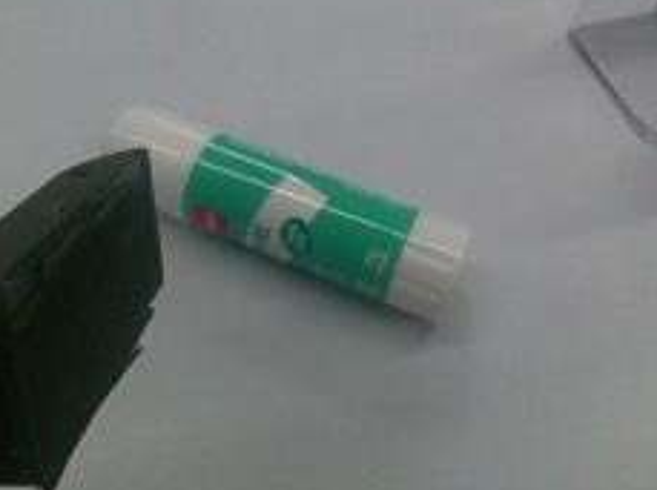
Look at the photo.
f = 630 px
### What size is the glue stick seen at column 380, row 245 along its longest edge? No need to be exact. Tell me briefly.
9 centimeters or so.

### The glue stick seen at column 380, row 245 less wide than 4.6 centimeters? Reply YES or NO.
YES.

